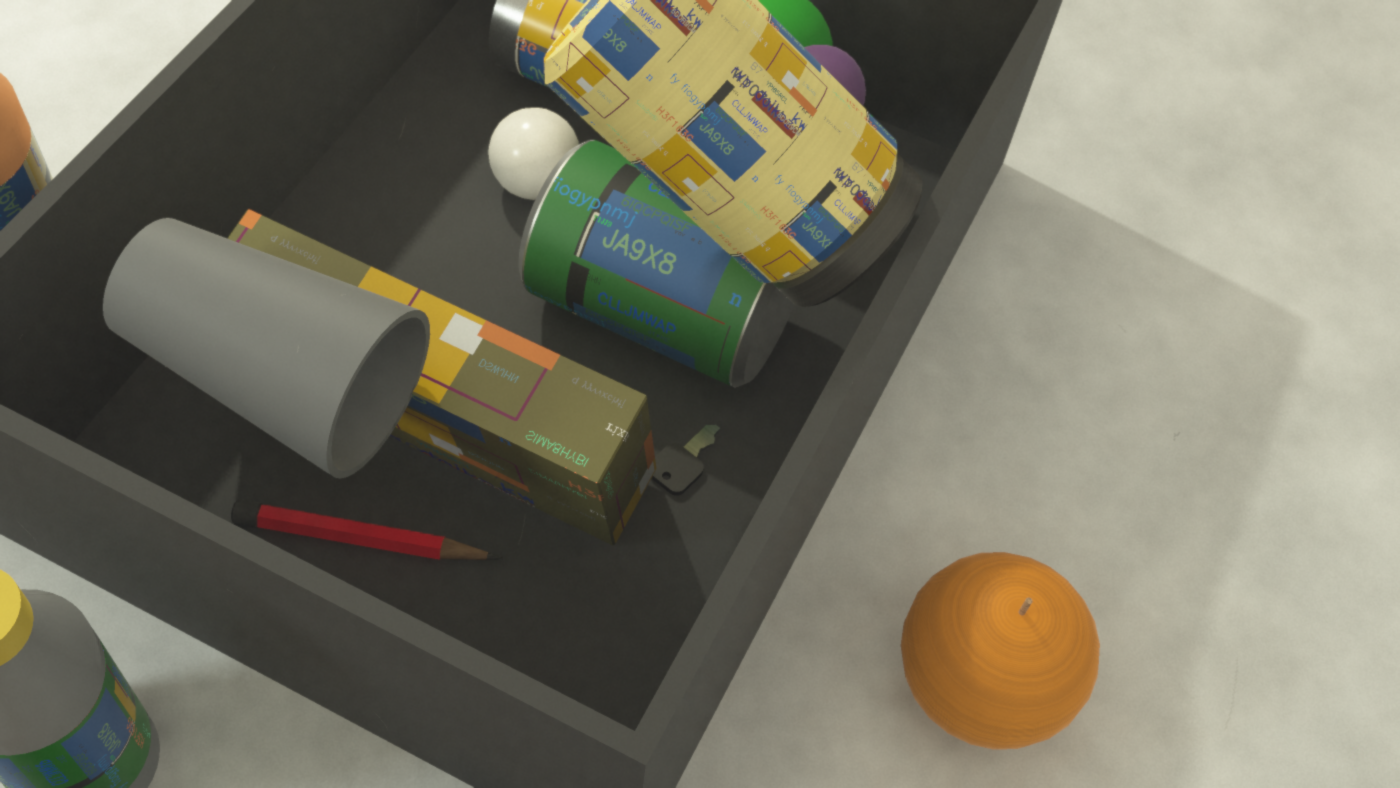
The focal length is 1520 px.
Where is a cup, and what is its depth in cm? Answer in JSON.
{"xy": [271, 340], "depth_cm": 51.6}
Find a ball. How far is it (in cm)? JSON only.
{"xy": [529, 149], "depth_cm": 69.5}
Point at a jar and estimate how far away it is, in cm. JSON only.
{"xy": [741, 135], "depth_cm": 54.6}
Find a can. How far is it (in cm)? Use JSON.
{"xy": [645, 268], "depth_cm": 63.1}
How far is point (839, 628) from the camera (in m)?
0.623
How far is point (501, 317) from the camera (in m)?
0.690
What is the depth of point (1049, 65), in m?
0.807
